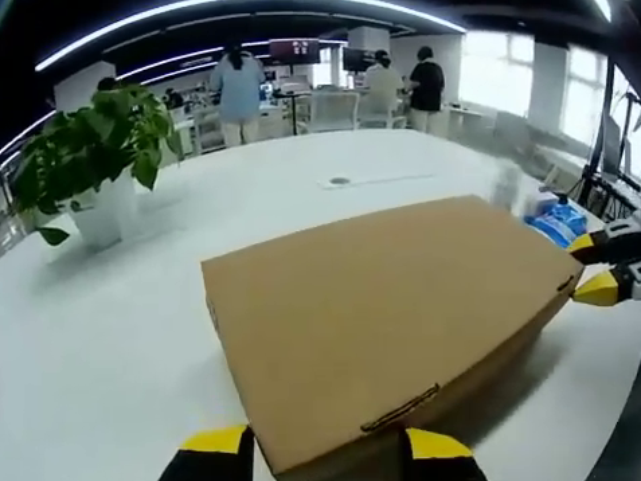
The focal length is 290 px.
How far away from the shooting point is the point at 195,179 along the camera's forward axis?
0.699 metres

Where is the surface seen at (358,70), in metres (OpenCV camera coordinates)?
(0.445, -2.207, 3.132)

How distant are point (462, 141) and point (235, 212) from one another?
185.38 inches

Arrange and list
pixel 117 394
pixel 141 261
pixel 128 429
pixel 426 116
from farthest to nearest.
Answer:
pixel 426 116, pixel 141 261, pixel 117 394, pixel 128 429

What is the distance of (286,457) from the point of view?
79 mm

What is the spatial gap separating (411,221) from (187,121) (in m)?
3.282

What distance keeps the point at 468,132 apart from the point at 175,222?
478.2 cm

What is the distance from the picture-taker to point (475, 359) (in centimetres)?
11.0

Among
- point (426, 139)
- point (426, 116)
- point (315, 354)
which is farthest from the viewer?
point (426, 116)

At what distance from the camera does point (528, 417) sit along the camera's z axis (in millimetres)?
152

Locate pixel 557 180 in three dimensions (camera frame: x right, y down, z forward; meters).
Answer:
(1.944, -0.636, 1.737)

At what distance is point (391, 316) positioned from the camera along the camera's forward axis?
0.442 ft

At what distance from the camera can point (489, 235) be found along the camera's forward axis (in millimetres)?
204

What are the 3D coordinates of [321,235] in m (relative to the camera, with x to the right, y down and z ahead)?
(0.001, -0.003, 0.203)

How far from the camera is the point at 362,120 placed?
9.812 ft

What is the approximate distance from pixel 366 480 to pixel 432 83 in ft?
12.007

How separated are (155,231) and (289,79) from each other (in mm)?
3112

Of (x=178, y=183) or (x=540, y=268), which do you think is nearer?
(x=540, y=268)

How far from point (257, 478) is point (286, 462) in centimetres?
10.3

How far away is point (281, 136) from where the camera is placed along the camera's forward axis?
2926mm

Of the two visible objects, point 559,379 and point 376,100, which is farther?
point 376,100

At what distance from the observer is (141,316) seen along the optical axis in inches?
10.89

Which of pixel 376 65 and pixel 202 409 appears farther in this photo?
pixel 376 65
